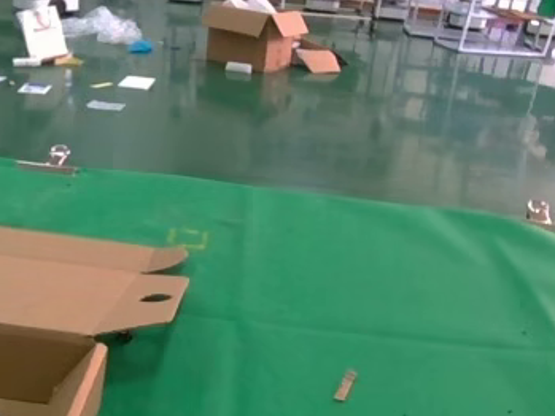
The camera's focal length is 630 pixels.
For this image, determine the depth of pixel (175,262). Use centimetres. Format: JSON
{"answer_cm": 55.7}

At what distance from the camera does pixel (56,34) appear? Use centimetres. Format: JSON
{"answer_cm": 389.6}

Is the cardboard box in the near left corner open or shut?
The cardboard box in the near left corner is open.

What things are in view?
There are open cardboard boxes, a green covering with metal clips, a small brownish strip, a shiny floor with scattered papers and plastic, and white racks.

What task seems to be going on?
It may be a packing task with an open cardboard box on a green surface, but no action is clearly shown.

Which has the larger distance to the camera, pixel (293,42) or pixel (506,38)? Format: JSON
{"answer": "pixel (506,38)"}

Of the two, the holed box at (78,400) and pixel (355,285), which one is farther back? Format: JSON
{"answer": "pixel (355,285)"}

